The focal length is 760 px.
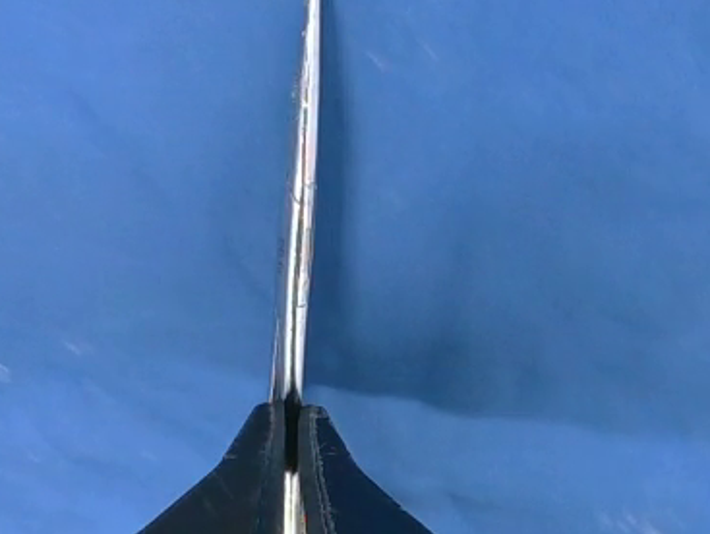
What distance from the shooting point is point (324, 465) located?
0.350 feet

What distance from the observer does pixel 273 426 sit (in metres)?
0.127

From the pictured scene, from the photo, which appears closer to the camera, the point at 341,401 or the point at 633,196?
the point at 633,196

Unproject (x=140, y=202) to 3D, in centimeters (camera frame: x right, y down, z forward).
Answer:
(-4.4, -1.3, 15.3)

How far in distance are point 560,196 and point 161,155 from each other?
0.075 metres

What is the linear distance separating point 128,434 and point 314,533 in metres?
0.119

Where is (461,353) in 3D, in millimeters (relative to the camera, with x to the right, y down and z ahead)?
(22, 18, 160)

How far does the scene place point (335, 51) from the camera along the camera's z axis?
5.27 inches

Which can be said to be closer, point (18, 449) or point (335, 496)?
point (335, 496)

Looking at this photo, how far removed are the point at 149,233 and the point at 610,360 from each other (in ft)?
0.319

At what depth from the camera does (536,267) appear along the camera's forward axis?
14.8 centimetres

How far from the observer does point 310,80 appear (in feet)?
0.442

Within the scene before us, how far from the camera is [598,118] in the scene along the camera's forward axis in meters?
0.134

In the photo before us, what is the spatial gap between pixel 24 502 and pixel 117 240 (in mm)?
101

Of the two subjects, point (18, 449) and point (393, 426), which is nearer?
point (393, 426)

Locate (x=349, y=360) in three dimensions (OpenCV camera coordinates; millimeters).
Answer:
(-1, 20, 165)

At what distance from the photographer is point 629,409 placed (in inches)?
6.32

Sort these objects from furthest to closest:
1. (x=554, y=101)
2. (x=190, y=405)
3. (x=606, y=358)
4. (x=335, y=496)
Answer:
(x=190, y=405), (x=606, y=358), (x=554, y=101), (x=335, y=496)

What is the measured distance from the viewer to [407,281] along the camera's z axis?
153mm

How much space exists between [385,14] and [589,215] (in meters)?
0.051

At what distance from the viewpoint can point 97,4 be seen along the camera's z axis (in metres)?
0.136

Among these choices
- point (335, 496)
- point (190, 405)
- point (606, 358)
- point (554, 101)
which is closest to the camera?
point (335, 496)

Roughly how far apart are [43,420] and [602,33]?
0.515ft
